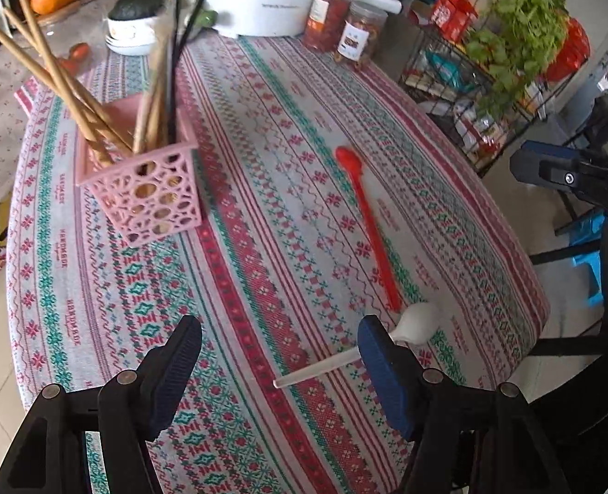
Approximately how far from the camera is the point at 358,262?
253 mm

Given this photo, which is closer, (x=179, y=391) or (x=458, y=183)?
(x=179, y=391)

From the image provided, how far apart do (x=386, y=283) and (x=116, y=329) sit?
0.233m

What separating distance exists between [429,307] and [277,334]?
0.451 feet

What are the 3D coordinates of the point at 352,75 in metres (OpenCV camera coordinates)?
(0.085, -0.282, 0.403)

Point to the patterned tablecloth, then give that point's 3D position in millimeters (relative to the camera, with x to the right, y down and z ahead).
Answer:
(244, 259), at (-49, 10, 232)

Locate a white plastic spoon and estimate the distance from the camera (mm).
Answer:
(417, 326), 222 mm

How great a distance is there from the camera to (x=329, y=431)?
180 mm

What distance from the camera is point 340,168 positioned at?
0.300 m

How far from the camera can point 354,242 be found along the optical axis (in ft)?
0.858

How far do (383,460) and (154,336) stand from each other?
0.207 metres

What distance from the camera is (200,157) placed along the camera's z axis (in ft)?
0.876

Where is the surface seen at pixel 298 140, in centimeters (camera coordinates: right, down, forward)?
(-0.4, -12.0, 30.5)

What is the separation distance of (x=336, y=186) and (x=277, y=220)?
0.076m

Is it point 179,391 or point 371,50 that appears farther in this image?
point 371,50

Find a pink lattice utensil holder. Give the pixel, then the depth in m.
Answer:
(142, 185), 0.164 m

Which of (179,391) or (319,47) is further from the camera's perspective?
(319,47)

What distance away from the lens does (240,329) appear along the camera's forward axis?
207 millimetres

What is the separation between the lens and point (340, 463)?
0.551ft

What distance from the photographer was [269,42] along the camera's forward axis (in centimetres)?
40.0

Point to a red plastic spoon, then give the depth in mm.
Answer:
(366, 217), 274 mm
